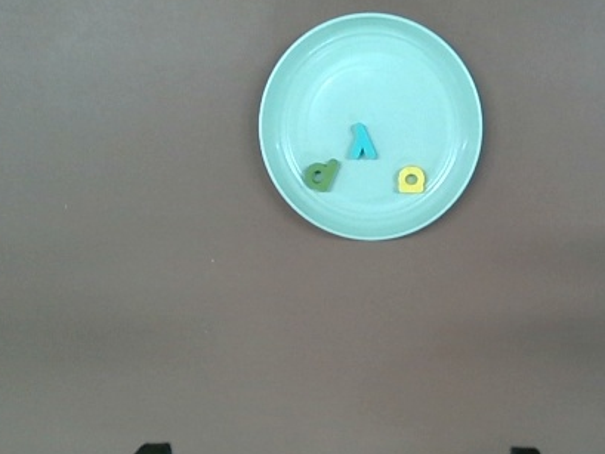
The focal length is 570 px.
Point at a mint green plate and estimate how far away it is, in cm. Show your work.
Pixel: (377, 71)
Endpoints: (370, 14), (370, 238)
Size in pixels = 238 - 14 = 224 px
True size ≈ 19.8 cm
Depth = focal length × true size / size in pixels = 570 × 19.8 / 224 = 50.4 cm
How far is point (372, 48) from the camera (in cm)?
50.9
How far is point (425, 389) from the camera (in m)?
0.595
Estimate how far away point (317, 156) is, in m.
0.533
